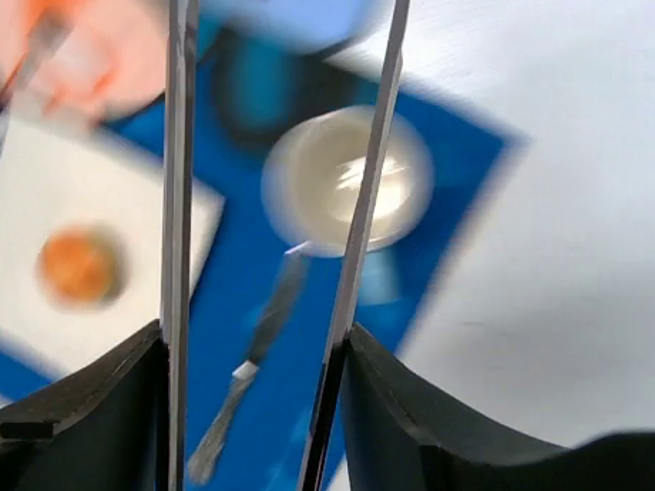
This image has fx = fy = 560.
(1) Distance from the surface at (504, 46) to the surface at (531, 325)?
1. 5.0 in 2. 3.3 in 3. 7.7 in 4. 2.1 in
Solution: 3. 7.7 in
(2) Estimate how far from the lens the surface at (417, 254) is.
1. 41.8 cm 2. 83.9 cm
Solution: 1. 41.8 cm
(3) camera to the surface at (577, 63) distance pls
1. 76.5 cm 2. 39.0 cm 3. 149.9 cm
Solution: 2. 39.0 cm
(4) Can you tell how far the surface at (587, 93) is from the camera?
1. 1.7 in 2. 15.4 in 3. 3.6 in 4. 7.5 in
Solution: 2. 15.4 in
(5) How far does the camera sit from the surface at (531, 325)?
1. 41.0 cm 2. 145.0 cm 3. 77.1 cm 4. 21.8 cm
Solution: 1. 41.0 cm
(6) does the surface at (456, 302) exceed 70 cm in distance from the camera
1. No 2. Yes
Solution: 1. No
